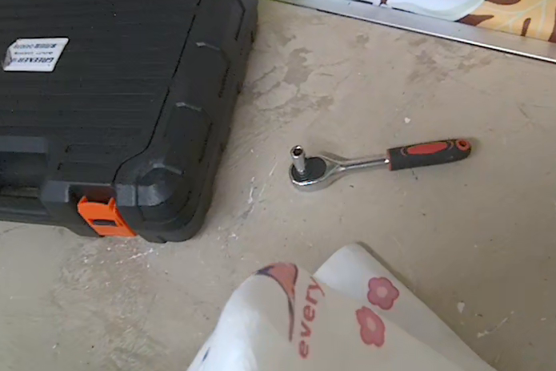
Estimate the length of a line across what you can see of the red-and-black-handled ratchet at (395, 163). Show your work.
Physical size: about 14.0 cm
Edges: (289, 168), (459, 160)
Size in pixels = sqrt((459 - 289)^2 + (168 - 160)^2) = 170 px
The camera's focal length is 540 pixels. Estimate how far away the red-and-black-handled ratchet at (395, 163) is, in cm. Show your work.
Distance = focal length * physical size / size in pixels = 540 * 14.0 / 170 = 44.5 cm
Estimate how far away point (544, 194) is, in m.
0.418
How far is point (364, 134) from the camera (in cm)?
48.7
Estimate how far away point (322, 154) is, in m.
0.486
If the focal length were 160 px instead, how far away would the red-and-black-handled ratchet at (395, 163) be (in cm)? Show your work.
Distance = focal length * physical size / size in pixels = 160 * 14.0 / 170 = 13.2 cm
